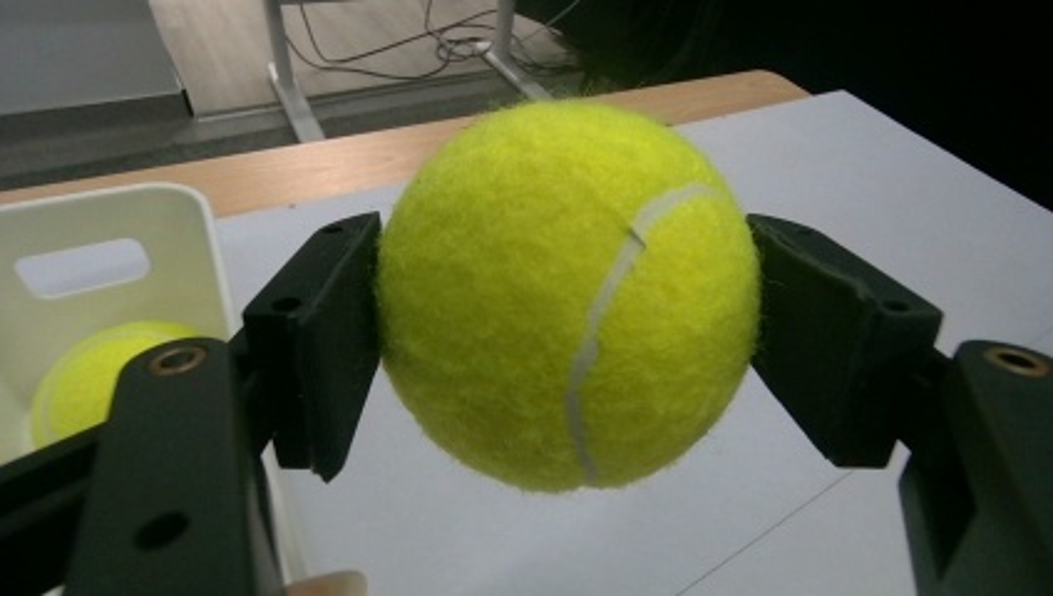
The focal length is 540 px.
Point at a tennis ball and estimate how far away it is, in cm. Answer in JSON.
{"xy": [567, 284], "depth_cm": 6.3}
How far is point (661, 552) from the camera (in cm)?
22.9
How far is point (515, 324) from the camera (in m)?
0.065
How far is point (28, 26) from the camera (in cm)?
133.1
